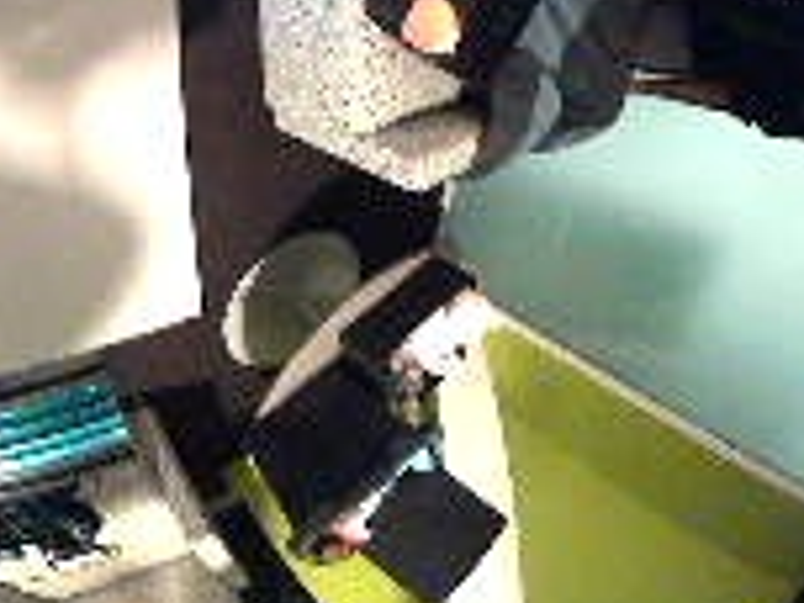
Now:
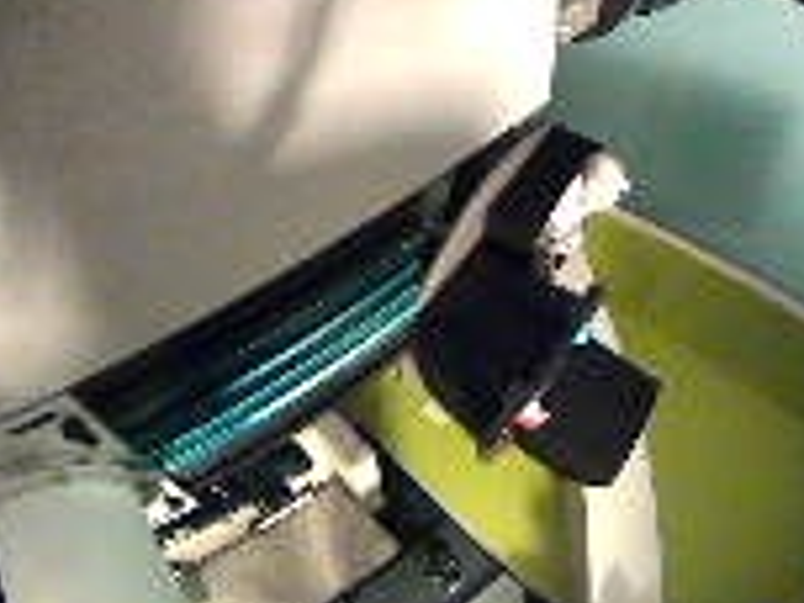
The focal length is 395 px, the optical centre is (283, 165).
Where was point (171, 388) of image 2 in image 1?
out of view
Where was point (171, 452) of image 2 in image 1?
out of view
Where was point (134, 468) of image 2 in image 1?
out of view
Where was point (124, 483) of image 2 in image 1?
out of view
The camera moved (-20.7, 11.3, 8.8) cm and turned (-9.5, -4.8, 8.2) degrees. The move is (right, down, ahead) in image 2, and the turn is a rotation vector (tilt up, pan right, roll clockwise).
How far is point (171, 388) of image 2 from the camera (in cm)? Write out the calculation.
In image 1: out of view, so can't triangulate
Depth by eye ≈ 20.0 cm
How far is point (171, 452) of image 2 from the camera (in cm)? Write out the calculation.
In image 1: out of view, so can't triangulate
Depth by eye ≈ 22.2 cm
